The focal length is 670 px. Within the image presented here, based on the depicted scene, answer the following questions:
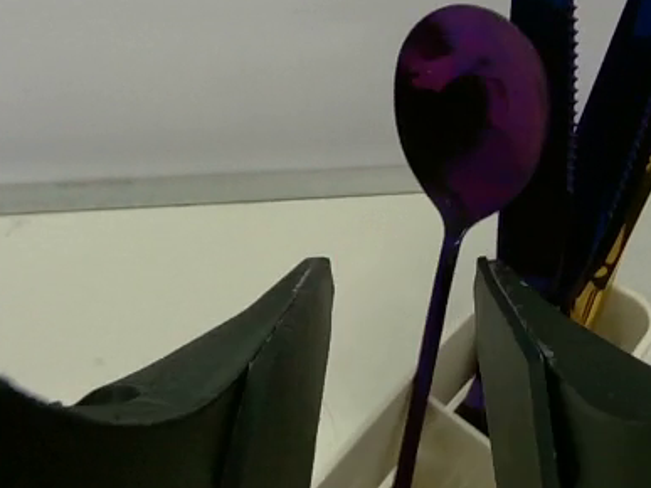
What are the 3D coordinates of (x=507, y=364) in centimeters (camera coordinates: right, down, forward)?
(2.8, 1.8, 10.1)

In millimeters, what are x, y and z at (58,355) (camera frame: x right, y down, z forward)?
(-124, 52, 331)

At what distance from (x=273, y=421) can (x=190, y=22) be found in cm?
27.4

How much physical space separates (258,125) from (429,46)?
9.94 inches

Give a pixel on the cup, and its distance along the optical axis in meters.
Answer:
(628, 315), 0.192 meters

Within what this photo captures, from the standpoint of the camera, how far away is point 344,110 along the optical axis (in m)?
0.38

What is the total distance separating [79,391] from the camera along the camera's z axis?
0.32 m

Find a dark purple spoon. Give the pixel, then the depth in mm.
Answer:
[470,108], 143 mm

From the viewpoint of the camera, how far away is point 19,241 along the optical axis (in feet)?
1.21

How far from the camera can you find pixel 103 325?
340 mm

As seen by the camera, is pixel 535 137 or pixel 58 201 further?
pixel 58 201

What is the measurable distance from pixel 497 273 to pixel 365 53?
245 millimetres

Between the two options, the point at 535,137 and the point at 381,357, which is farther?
the point at 381,357

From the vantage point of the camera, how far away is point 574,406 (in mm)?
65

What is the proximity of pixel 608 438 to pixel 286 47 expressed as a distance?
0.32 metres

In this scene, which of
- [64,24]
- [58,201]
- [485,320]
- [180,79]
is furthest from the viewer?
[58,201]

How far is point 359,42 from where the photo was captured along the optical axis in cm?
34.2

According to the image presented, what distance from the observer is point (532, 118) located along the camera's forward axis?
0.14 m

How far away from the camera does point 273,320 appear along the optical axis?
106 mm
